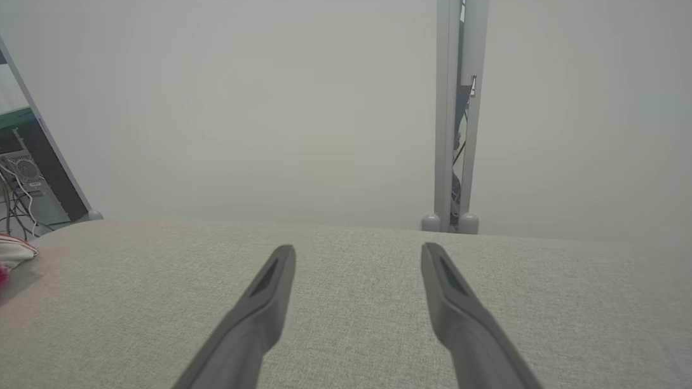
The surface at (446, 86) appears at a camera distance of twenty-two inches.
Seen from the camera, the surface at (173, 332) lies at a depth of ten inches.
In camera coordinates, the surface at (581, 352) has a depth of eight inches.
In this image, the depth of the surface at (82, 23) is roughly twenty-six inches.
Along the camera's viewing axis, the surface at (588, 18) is eighteen inches out.
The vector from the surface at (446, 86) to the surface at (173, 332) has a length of twenty-one inches.
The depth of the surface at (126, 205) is thirty-five inches.
